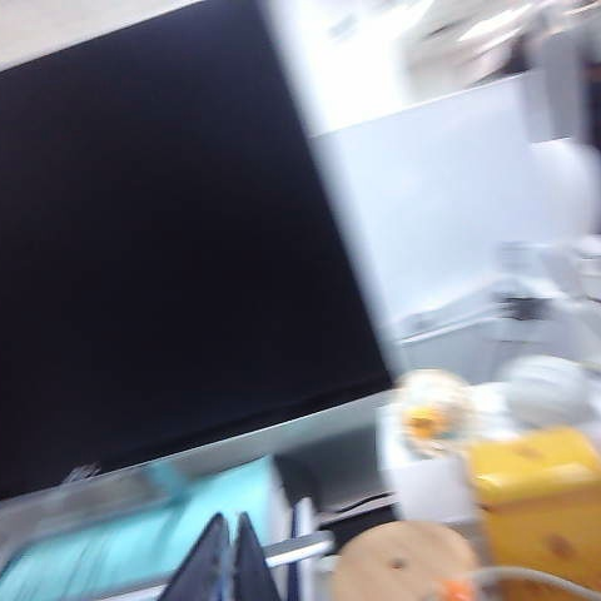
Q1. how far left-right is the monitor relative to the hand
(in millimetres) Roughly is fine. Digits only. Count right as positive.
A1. -121

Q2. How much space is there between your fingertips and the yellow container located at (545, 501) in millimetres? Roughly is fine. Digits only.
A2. 335

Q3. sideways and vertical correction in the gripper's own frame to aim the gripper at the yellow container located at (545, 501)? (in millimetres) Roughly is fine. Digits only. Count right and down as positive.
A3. [170, 221]

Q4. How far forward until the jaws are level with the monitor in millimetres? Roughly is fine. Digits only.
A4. 303

